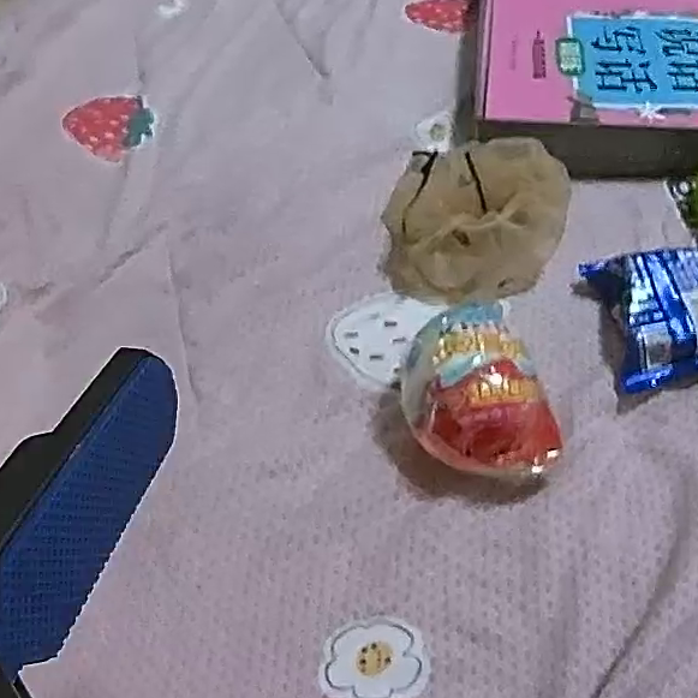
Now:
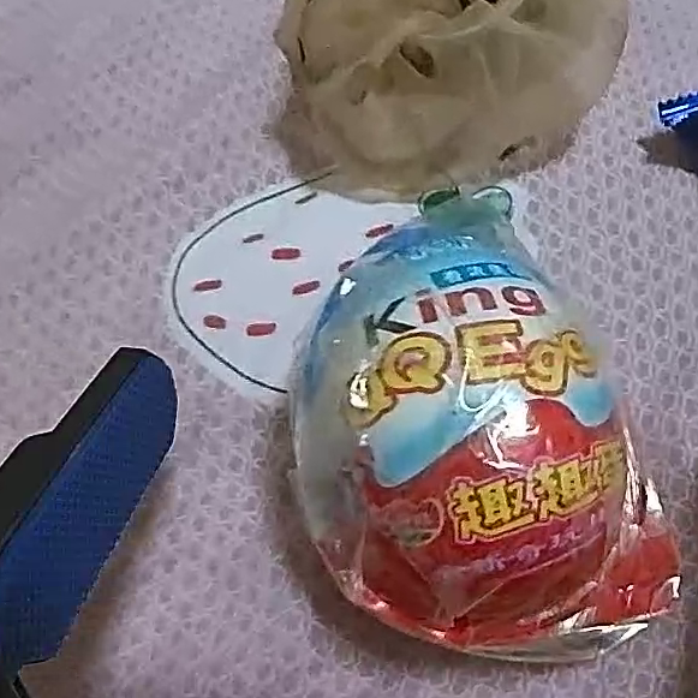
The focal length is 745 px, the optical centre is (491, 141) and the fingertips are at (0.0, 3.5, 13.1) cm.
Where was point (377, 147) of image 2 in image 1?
[438, 279]
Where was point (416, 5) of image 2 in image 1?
[461, 210]
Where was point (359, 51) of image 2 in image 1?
[432, 231]
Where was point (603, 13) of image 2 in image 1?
[554, 220]
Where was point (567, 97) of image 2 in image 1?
[533, 261]
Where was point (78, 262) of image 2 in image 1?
[273, 321]
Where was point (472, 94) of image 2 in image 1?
[486, 256]
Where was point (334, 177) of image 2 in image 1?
[415, 291]
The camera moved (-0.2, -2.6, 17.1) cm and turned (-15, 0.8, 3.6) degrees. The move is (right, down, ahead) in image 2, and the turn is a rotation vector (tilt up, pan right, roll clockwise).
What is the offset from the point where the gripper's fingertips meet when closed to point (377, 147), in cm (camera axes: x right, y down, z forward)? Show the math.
Same point in image 1: (438, 279)
Lens distortion: small
With the camera's turn undone = (438, 279) rotated by (15, -0.8, -3.6) degrees = (431, 86)
Parallax in y = 86 - 147 = -61 px
Pixels from centre = 86 - 141 = -55 px
Depth = (focal length · move down - pixels from centre · move ahead) / parallax = (745 · (-2.6) - (-55) · 17.1) / (-61) = (-1937 - (-940.5)) / (-61) = -996.5 / (-61) = 16.3 cm
Right of the camera = (x - centre x) · depth / focal length = (377 - 491) · 16.3 / 745 = -2.5 cm
Down from the camera = (y - centre y) · depth / focal length = (147 - 141) · 16.3 / 745 = 0.1 cm
From the fingertips = (right, down, depth) - fingertips = (-2.5, 0.1, 16.3) - (0.0, 3.5, 13.1) = (-2.5, -3.4, 3.2) cm
Would closing now pinch that exact spot? no
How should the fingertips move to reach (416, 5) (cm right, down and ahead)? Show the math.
Same point in image 1: (461, 210)
Lens distortion: too large to triangulate
Depth by eye ≈ 15.9 cm
Right of the camera = (x - centre x) · depth / focal length = (416 - 491) · 15.9 / 745 = -1.6 cm
Down from the camera = (y - centre y) · depth / focal length = (5 - 141) · 15.9 / 745 = -2.9 cm
From the fingertips = (right, down, depth) - fingertips = (-1.6, -2.9, 15.9) - (0.0, 3.5, 13.1) = (-1.6, -6.4, 2.8) cm
Would closing now pinch that exact spot? no
